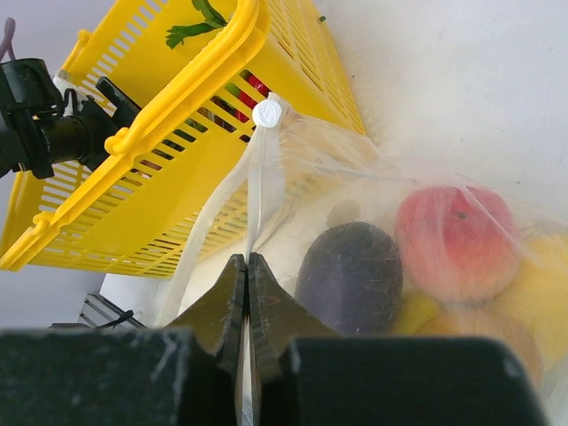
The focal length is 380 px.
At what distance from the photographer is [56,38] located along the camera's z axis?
671mm

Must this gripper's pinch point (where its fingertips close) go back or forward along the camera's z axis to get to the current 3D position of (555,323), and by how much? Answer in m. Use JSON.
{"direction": "forward", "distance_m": 0.134}

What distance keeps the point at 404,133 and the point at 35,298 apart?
741mm

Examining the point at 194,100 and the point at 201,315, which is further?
the point at 194,100

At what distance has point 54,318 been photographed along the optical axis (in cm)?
74.8

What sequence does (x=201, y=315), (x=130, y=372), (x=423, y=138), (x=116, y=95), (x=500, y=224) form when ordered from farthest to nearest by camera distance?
(x=116, y=95), (x=423, y=138), (x=500, y=224), (x=201, y=315), (x=130, y=372)

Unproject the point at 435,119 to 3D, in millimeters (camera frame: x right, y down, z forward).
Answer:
(153, -96, 404)

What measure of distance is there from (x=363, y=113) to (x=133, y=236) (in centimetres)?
31.3

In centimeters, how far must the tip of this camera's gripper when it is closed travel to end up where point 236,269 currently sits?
2.7

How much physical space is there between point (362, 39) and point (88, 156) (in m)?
0.398

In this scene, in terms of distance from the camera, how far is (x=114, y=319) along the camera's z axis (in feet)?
2.145

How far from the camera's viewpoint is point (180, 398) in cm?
3.0

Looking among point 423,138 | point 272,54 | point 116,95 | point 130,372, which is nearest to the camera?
point 130,372

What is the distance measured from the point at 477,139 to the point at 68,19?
0.729 m

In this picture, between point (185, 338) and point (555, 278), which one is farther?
point (555, 278)

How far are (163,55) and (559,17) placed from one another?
495mm

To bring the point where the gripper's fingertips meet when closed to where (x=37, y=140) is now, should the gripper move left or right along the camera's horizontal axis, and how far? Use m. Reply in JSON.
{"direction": "left", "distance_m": 0.270}

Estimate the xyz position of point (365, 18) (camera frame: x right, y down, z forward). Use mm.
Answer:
(106, -261, 519)

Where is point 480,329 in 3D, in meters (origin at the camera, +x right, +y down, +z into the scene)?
(0.144, 0.086, 0.294)

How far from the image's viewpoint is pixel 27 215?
0.459 metres

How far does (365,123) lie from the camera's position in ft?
1.508

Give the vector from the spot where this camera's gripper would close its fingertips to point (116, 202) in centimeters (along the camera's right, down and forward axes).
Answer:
(-15.3, -2.8, 22.0)

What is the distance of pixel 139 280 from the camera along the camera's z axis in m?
0.667

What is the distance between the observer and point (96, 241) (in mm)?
422

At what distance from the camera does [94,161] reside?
50.1 centimetres

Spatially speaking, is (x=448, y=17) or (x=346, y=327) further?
(x=448, y=17)

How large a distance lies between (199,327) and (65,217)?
1.103ft
